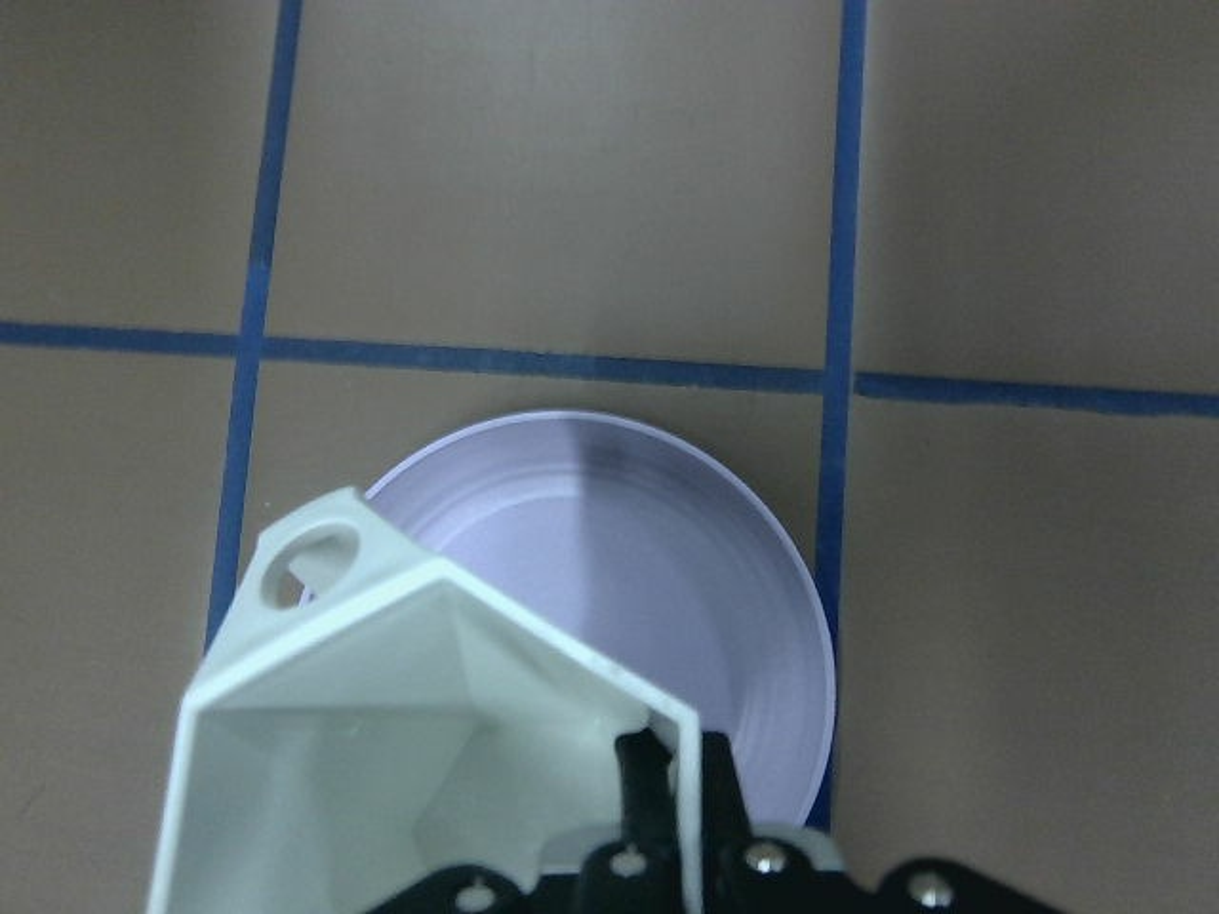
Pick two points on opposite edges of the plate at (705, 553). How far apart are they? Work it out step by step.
True size ≈ 16.6 cm
Opposite edges: (472, 425), (832, 718)
Size in the image = √((832 - 472)² + (718 - 425)²) = 464 px
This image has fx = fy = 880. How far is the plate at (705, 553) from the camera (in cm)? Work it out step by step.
Depth = focal length · true size / size in the image = 880 · 16.6 / 464 = 31.5 cm
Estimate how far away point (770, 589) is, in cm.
32.4
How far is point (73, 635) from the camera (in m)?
0.354
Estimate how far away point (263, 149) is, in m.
0.367
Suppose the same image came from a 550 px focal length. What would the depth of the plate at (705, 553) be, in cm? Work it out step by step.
Depth = focal length · true size / size in the image = 550 · 16.6 / 464 = 19.7 cm
